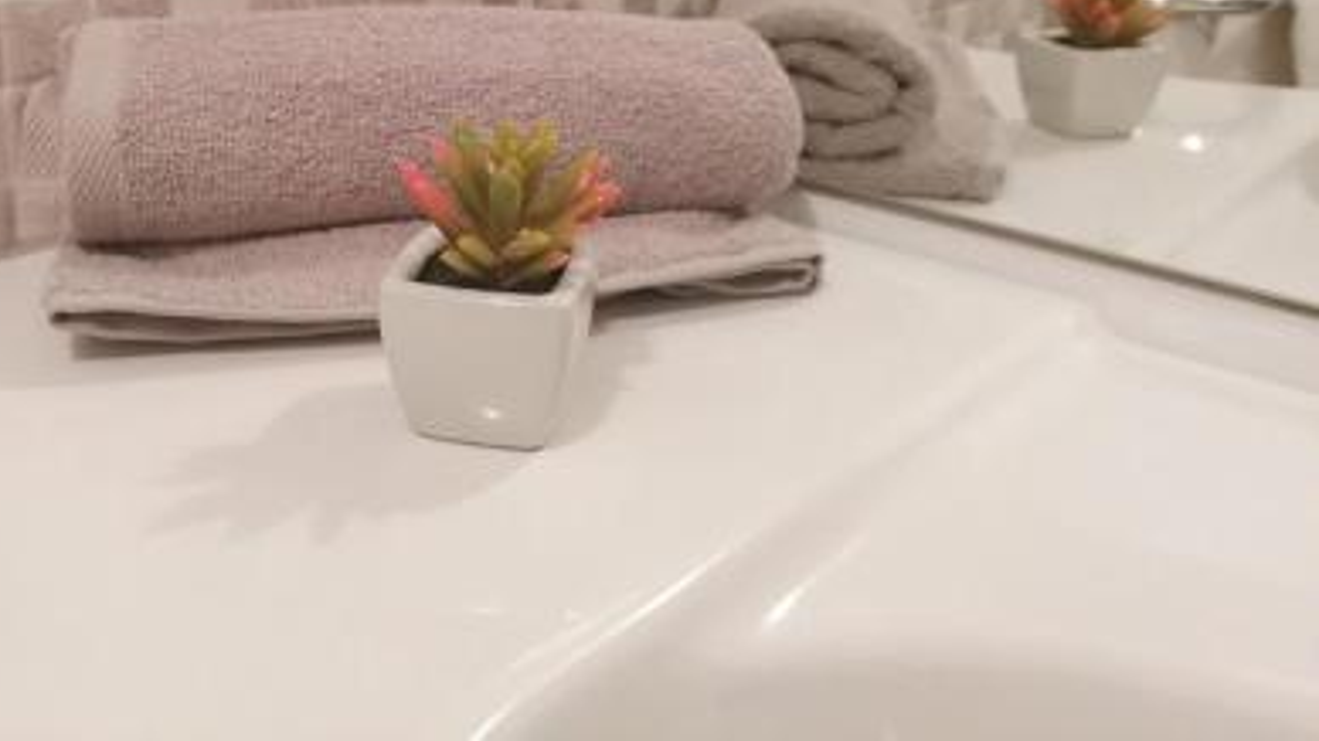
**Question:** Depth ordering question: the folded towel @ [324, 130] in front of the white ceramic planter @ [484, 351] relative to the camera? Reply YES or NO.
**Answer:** NO.

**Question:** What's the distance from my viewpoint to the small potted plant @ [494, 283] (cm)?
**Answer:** 64.0 centimetres.

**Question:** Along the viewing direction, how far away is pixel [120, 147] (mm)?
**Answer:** 704 millimetres.

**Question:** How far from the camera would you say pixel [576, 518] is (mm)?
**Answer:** 609 millimetres.

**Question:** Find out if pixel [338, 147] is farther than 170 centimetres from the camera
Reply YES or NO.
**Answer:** NO.

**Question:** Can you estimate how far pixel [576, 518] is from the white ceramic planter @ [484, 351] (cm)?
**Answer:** 6.0 centimetres.

